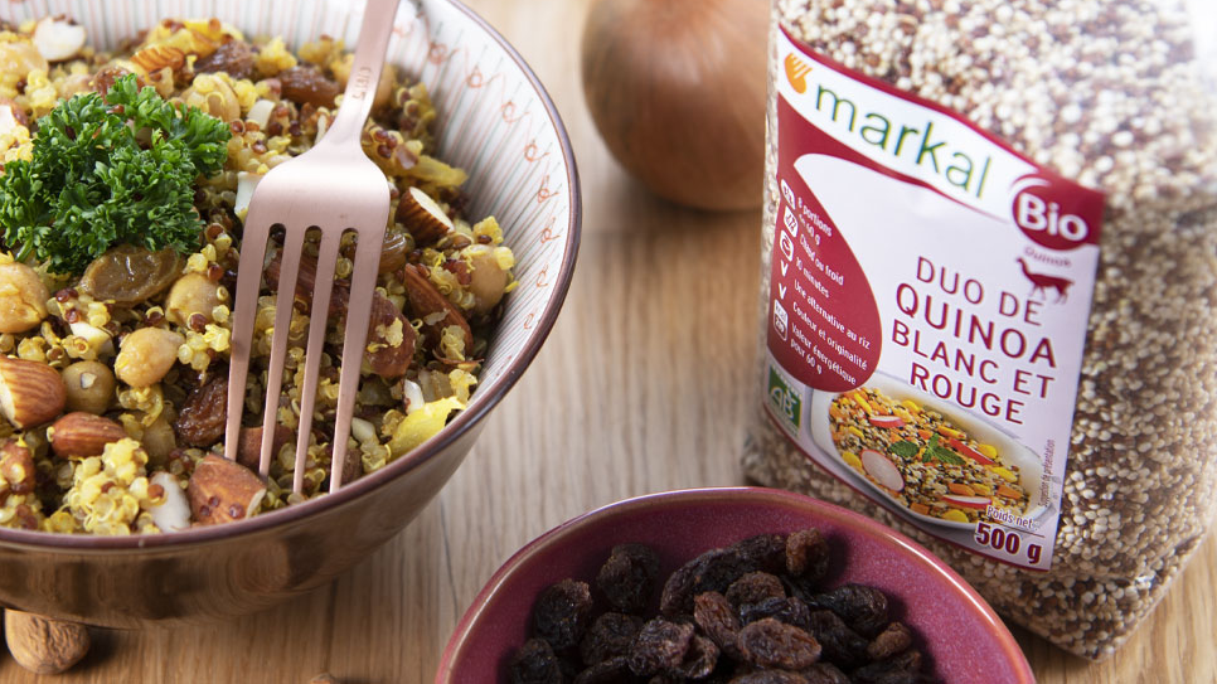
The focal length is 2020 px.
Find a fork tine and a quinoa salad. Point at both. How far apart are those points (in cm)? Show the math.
Fork tine: pixel (315, 349), depth ~ 35.1 cm
Quinoa salad: pixel (103, 276), depth ~ 35.9 cm
Difference across the image ~ 4.0 cm
Depth difference = 35.9 - 35.1 = 0.8 cm
Straight-line distance = sqrt(difference across the image**2 + depth difference**2) = sqrt(4.0**2 + 0.8**2) = 4.1 cm
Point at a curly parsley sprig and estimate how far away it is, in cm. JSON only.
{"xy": [107, 178], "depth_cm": 35.8}
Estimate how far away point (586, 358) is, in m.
0.439
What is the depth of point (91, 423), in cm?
34.6
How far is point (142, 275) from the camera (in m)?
0.361
